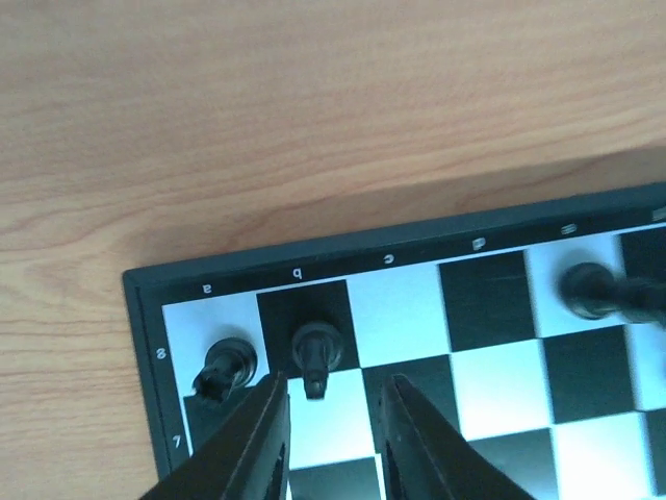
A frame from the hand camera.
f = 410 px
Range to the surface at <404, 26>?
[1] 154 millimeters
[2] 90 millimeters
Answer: 1
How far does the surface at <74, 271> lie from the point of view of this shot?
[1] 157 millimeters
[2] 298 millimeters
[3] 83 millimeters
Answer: 1
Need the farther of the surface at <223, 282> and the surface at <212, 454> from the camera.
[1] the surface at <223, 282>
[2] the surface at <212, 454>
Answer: 1
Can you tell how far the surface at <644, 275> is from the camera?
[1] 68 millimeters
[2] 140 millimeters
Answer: 2
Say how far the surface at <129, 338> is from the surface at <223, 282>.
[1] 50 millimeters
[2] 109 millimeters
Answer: 1
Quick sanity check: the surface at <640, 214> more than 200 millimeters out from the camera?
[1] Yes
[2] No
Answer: 2
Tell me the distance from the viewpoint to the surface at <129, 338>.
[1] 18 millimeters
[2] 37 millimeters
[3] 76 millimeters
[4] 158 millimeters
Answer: 4
